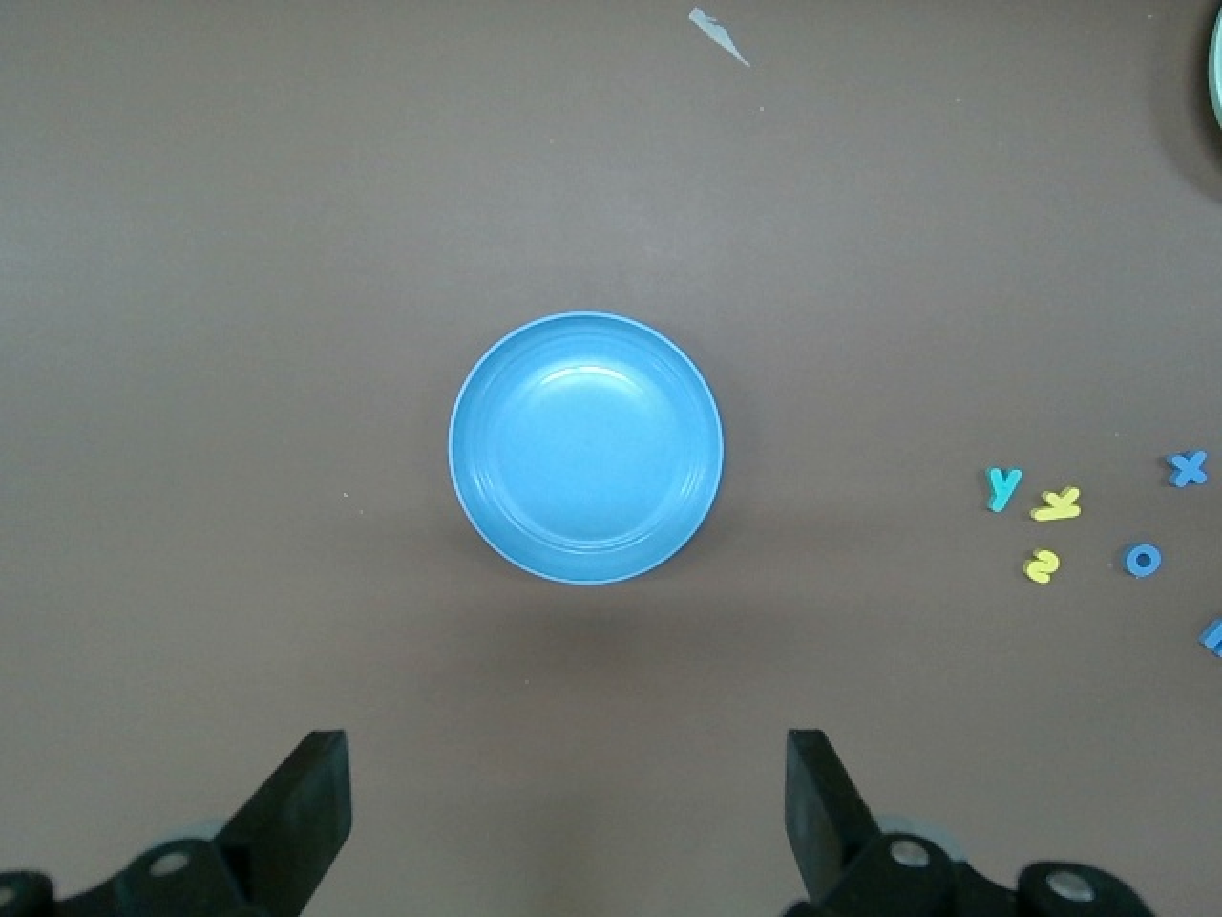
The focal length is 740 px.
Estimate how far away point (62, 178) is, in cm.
53.5
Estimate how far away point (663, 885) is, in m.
0.605
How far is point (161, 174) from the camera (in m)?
0.533
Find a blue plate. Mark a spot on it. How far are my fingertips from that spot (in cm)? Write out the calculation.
Where the fingertips would meet: pixel (570, 746), depth ≈ 16.4 cm
Blue plate: pixel (583, 425), depth ≈ 54.6 cm
Forward = object depth − fingertip depth = 54.6 − 16.4 = 38.2 cm
Right of the fingertips ≈ -1.4 cm
Down from the fingertips ≈ -9.3 cm
Distance = √(forward² + right² + down²) = √(38.2² + (-1.4)² + (-9.3)²) = 39.3 cm
